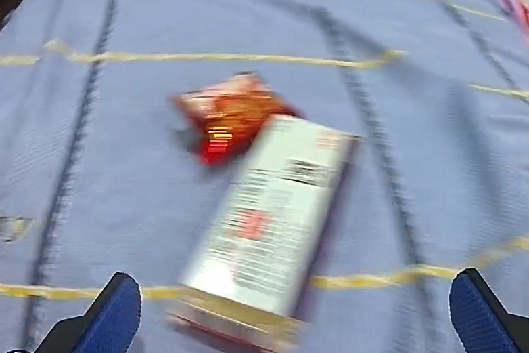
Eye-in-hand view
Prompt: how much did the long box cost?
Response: can't tell from the photo.

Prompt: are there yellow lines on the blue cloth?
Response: yes, yellow lines run across it.

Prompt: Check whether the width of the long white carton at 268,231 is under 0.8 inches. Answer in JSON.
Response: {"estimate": false}

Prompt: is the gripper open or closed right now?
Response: it's open, with its two fingers far apart.

